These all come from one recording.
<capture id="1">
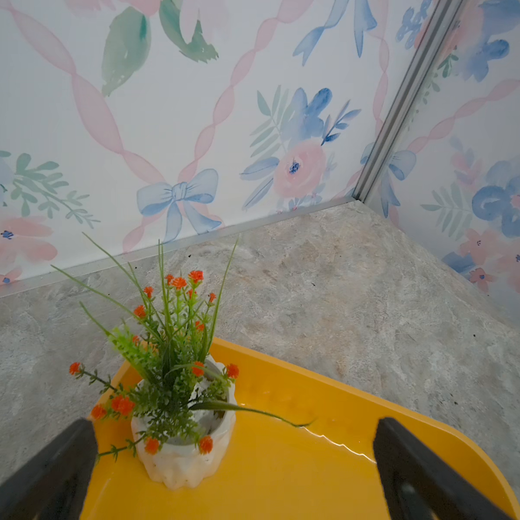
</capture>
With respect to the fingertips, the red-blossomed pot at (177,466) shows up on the left side of the frame.
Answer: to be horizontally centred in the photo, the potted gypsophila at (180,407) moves right.
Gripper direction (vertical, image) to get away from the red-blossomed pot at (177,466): up.
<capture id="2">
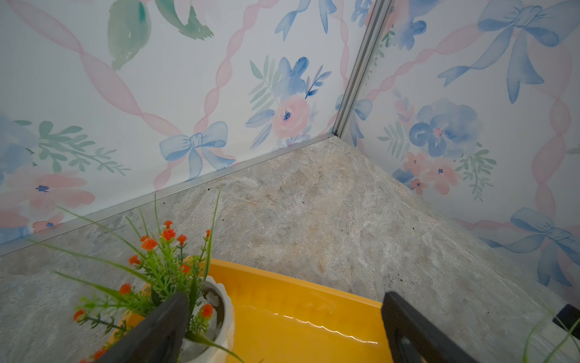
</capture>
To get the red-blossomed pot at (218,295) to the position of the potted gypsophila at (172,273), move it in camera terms 1.1 inches left, 1.7 inches up and 1.8 inches back.
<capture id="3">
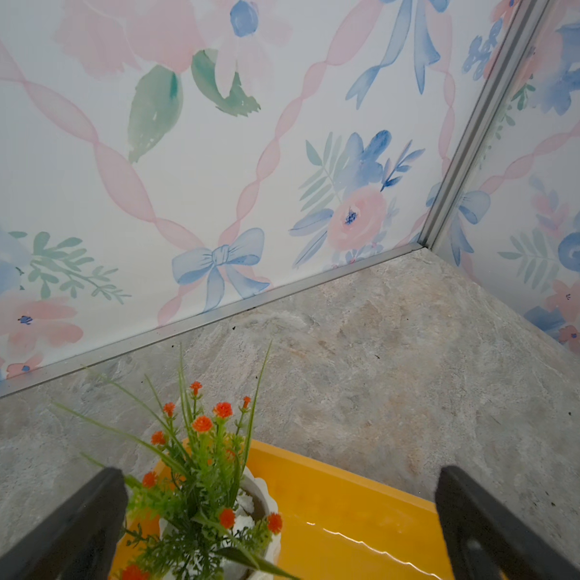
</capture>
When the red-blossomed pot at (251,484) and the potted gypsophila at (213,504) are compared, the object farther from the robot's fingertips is the red-blossomed pot.
